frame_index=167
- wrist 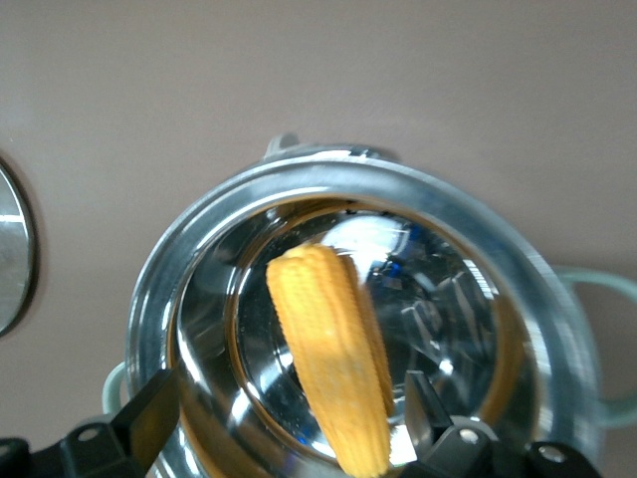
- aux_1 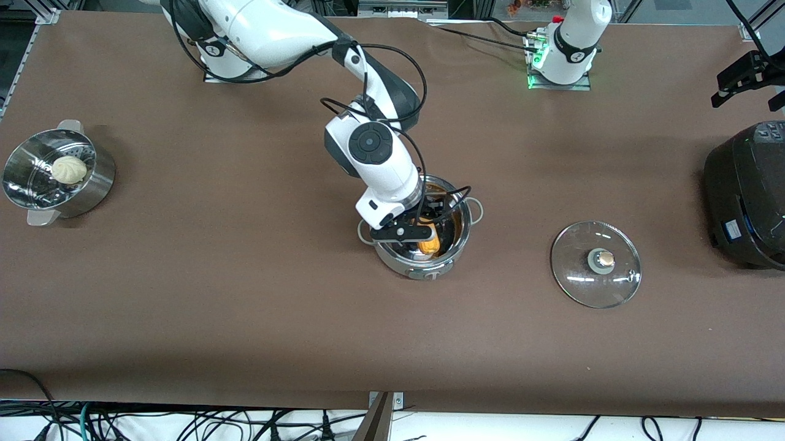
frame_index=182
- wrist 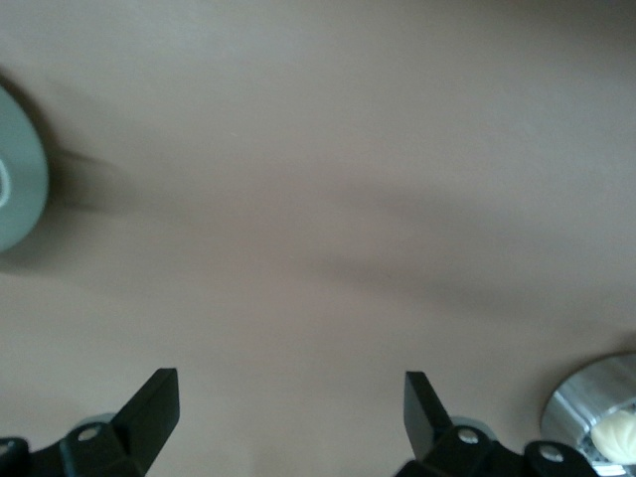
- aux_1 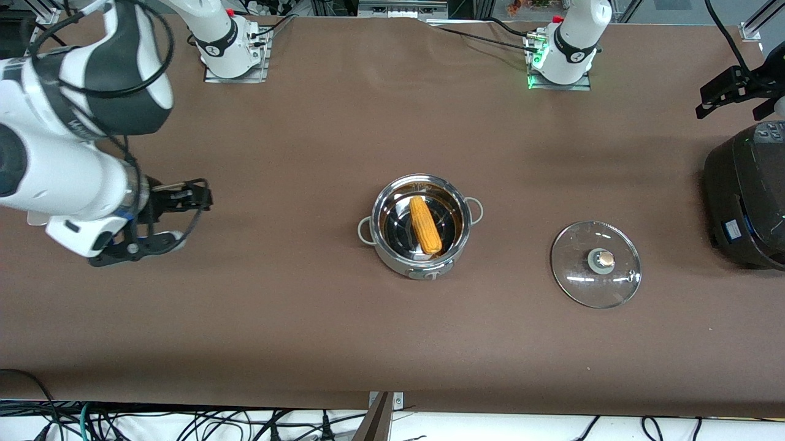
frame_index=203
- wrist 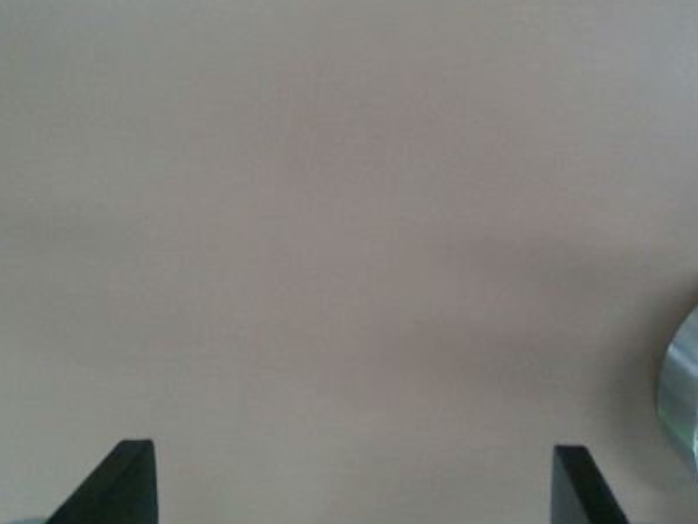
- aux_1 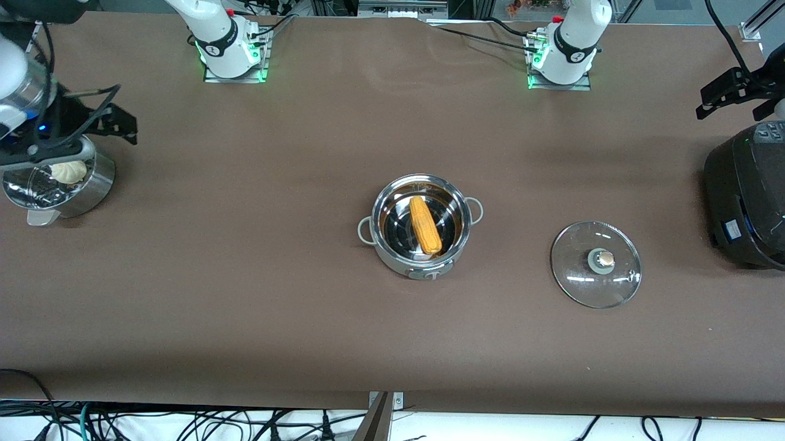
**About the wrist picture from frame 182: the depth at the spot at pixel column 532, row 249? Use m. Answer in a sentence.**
The spot at pixel column 532, row 249 appears at a camera distance of 0.510 m.

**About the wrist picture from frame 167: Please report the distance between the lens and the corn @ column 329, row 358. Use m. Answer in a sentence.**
The corn @ column 329, row 358 is at a depth of 0.197 m.

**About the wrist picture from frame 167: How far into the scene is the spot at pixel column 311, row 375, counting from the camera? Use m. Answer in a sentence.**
The scene depth at the spot at pixel column 311, row 375 is 0.203 m.

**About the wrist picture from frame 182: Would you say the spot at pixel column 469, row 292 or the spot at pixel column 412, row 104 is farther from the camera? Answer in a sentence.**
As for the spot at pixel column 469, row 292 and the spot at pixel column 412, row 104, the farther away is the spot at pixel column 469, row 292.

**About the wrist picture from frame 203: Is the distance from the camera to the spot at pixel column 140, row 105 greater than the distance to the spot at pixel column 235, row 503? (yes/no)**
no

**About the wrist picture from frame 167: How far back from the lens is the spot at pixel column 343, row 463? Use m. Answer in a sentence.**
Looking through the camera, the spot at pixel column 343, row 463 is about 0.206 m away.

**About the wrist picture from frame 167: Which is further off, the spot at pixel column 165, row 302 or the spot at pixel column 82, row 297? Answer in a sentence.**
Out of the spot at pixel column 165, row 302 and the spot at pixel column 82, row 297, the one further from the camera is the spot at pixel column 82, row 297.

